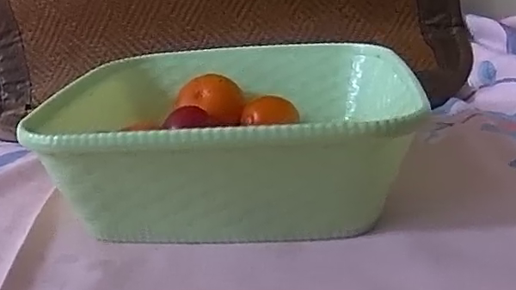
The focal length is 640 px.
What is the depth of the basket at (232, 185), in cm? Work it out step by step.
Real size ~ 14.8 cm
Edges: (36, 154), (413, 137)
Size in the image = sqrt((413 - 36)**2 + (154 - 137)**2) = 377 px
Depth = focal length * real size / size in the image = 640 * 14.8 / 377 = 25.1 cm
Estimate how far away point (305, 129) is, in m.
0.226
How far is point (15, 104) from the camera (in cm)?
51.9
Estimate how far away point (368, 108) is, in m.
0.353
